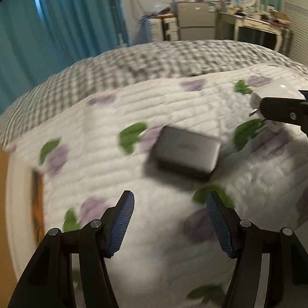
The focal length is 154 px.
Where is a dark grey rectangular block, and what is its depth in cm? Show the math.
Position in the image: (187, 155)
Opposite edges: (155, 142), (217, 162)
Size in the image = √((217 - 155)² + (162 - 142)²) = 65 px
Real size ≈ 6.6 cm
Distance = focal length · real size / size in the image = 154 · 6.6 / 65 = 15.6 cm
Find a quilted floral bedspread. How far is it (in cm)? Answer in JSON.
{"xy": [150, 114], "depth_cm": 19.9}
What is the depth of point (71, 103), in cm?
21.4
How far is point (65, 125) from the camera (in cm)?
18.6
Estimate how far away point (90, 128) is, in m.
0.179
